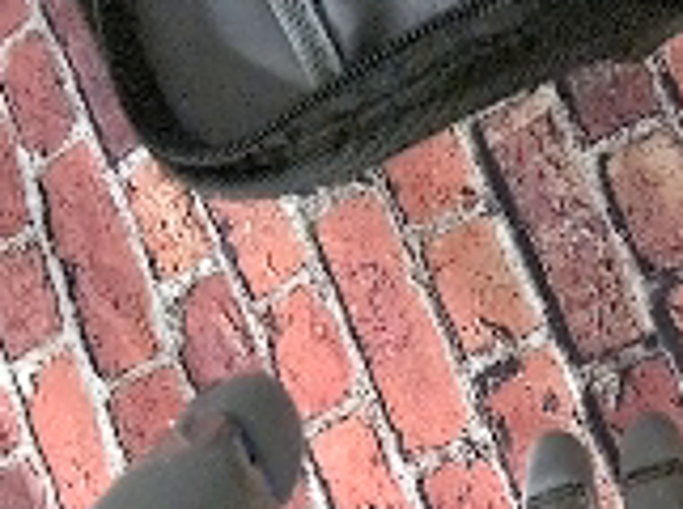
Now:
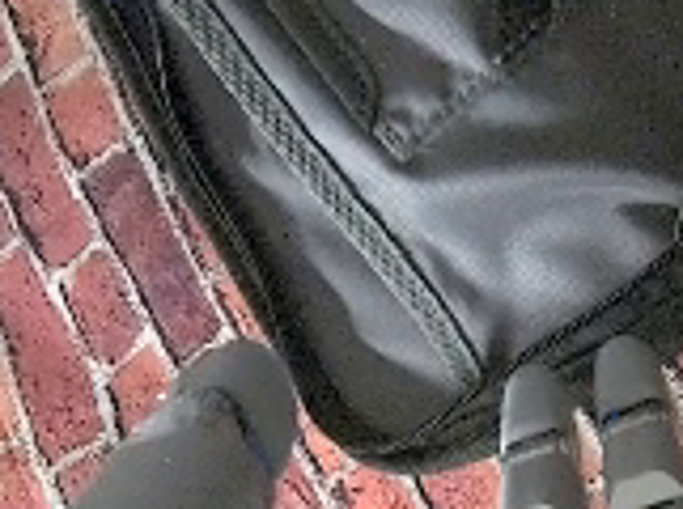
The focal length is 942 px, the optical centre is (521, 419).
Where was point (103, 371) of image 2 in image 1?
[35, 162]
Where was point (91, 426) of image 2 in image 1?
[18, 218]
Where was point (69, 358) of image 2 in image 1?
[0, 144]
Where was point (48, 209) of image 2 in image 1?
out of view
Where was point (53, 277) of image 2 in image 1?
out of view
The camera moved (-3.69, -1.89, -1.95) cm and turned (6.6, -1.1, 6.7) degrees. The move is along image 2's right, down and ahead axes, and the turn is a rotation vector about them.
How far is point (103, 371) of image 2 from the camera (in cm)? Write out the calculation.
Match in image 1: (35, 162)
Lens distortion: small, but non-square pixels can throw off triangulation
Depth ≈ 80.4 cm
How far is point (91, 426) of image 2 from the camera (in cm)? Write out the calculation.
Match in image 1: (18, 218)
Lens distortion: small, but non-square pixels can throw off triangulation
Depth ≈ 79.6 cm
